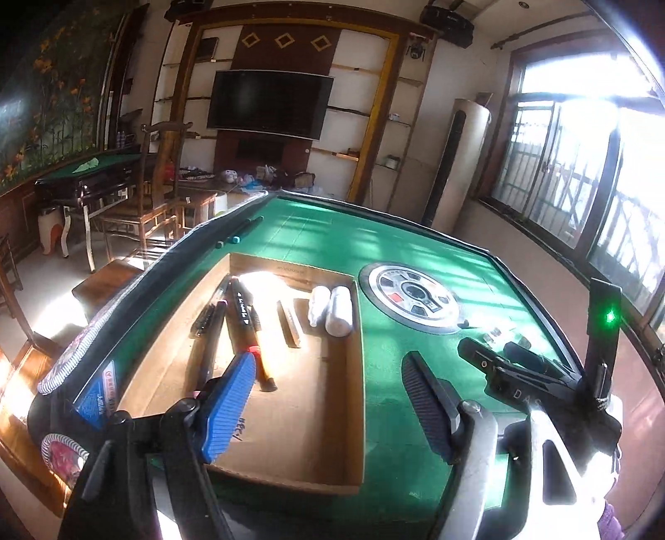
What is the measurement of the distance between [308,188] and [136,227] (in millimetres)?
1685

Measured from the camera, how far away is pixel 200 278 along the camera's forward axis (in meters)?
0.364

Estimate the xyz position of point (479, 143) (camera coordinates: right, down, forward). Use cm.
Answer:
(130.9, -115.4, 180.2)

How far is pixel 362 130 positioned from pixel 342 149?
281 millimetres

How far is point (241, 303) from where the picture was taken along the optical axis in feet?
1.017

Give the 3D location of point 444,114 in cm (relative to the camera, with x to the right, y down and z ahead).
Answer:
(105.5, -149.0, 192.5)

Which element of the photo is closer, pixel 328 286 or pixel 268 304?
pixel 268 304

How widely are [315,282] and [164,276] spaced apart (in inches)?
9.48

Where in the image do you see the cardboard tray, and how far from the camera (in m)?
(351, 373), 0.263 m

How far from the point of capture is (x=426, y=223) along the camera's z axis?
225.9cm

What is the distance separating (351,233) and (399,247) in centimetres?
13.4

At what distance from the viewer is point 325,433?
20.2 centimetres

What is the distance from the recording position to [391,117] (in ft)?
6.832

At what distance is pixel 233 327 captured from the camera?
11.33 inches

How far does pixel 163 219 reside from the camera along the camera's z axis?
4.349ft

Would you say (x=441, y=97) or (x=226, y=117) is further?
(x=226, y=117)

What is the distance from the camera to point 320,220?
0.701 meters

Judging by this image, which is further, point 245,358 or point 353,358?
point 353,358
